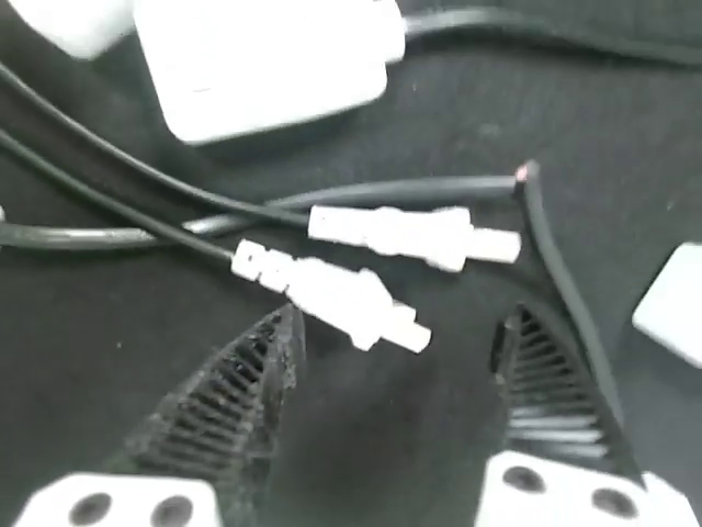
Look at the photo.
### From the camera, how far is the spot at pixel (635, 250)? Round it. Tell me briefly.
0.16 m or so.

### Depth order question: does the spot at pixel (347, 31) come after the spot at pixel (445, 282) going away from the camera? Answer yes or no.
no

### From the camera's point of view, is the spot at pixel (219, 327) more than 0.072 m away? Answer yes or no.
yes

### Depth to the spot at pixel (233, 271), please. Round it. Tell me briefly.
0.13 m, roughly.

